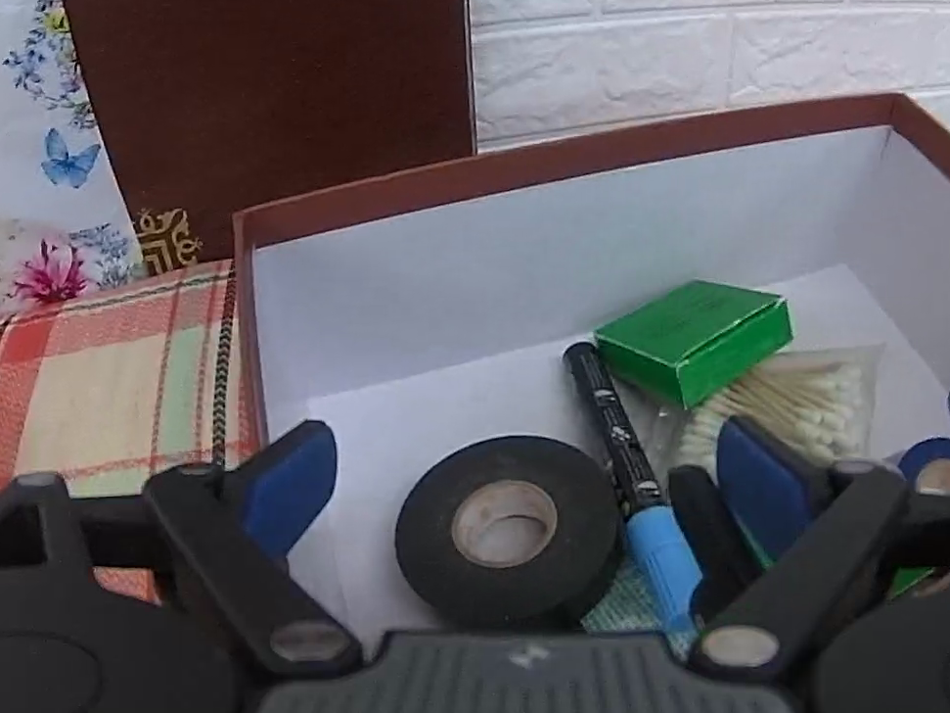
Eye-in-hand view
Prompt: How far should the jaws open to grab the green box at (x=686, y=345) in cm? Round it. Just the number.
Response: 7

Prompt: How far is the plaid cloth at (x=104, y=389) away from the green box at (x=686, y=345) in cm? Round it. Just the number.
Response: 27

